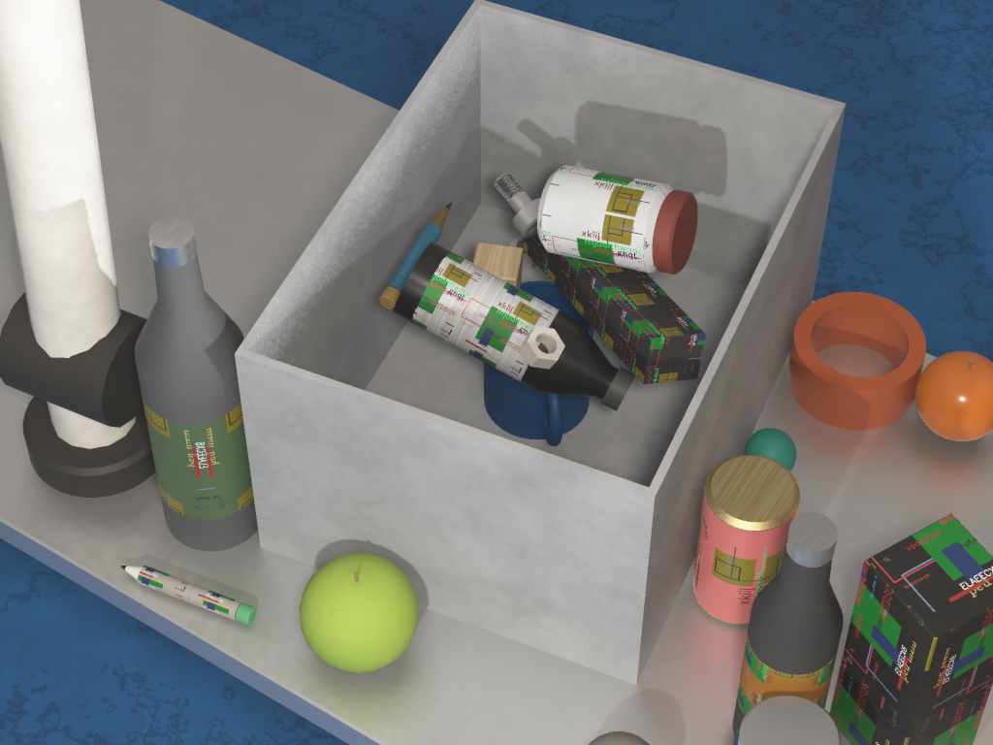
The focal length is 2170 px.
The spot at pixel (412, 361) and the marker at (193, 594) sit about twenty-eight centimetres from each other.
Weighing the spot at pixel (136, 282) against the bottle at (503, 327) for camera distance, the nearer is the bottle at (503, 327).
The depth of the marker at (193, 594) is one hundred fifty-seven centimetres.
In this image, the depth of the spot at pixel (612, 433) is roughly one hundred sixty-eight centimetres.
Along the camera's viewing axis, the spot at pixel (304, 743) is two hundred thirty centimetres out.
The spot at pixel (412, 361) sits one hundred seventy-three centimetres from the camera.
The spot at pixel (463, 509) lies at roughly one hundred forty-seven centimetres from the camera.
